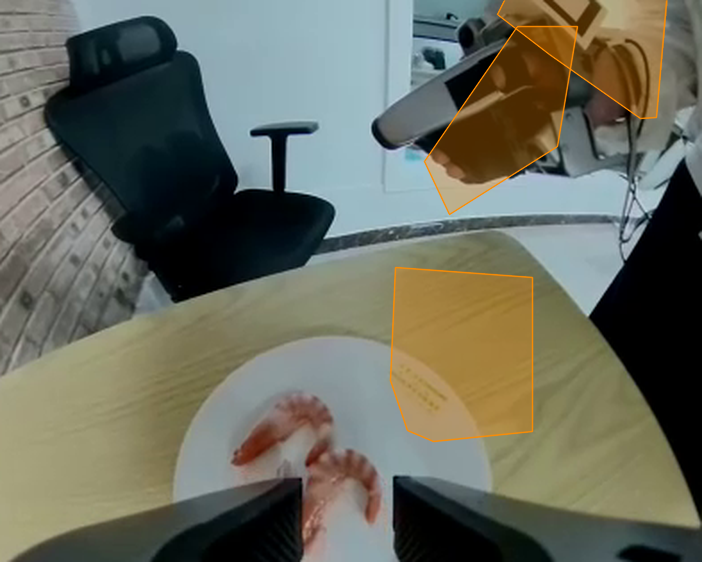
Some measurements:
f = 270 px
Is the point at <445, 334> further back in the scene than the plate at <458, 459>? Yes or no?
Yes.
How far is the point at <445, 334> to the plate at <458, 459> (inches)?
3.2 inches.
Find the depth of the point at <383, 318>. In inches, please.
7.0 inches.
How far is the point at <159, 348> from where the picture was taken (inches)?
6.6 inches.
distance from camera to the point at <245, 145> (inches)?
40.4 inches.
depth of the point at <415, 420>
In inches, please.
4.8 inches.
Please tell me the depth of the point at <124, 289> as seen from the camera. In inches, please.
28.1 inches.
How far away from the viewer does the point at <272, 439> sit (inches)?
4.5 inches.
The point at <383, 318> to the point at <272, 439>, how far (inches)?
4.1 inches.
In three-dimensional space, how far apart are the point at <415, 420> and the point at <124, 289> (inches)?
38.0 inches.
